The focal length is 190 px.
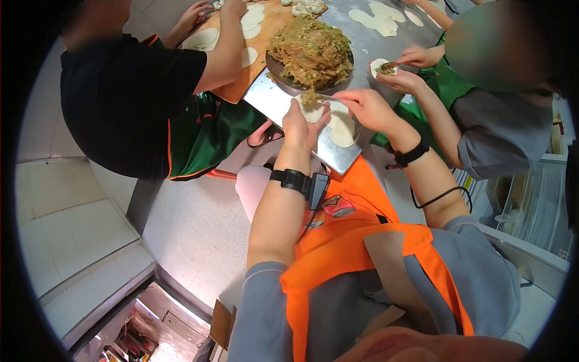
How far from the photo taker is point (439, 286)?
15.0 cm

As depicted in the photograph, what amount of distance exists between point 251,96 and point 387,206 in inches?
19.56

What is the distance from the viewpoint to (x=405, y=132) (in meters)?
0.28

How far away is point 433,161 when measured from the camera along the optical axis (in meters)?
0.26

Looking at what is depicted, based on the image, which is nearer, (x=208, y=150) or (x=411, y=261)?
(x=411, y=261)

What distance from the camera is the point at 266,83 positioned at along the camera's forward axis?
434 millimetres

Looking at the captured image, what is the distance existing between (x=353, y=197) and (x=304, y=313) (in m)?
0.40

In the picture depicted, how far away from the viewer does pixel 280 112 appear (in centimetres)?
45.1

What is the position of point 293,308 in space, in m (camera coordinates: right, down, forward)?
(-0.004, 0.147, 0.191)

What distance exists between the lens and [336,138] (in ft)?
1.48

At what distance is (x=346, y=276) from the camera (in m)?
0.21

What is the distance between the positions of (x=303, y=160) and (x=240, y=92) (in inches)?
10.45

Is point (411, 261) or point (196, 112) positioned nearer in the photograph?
point (411, 261)

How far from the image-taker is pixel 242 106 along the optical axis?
48.9 centimetres

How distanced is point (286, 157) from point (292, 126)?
0.209 ft

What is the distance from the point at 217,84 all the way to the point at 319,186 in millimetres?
300

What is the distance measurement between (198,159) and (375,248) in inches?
18.81

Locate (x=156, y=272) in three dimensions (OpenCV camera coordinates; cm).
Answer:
(-119.4, 72.1, 110.7)

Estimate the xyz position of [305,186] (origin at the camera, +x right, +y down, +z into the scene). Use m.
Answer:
(0.016, -0.002, 0.350)

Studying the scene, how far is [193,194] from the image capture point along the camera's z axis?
3.573ft
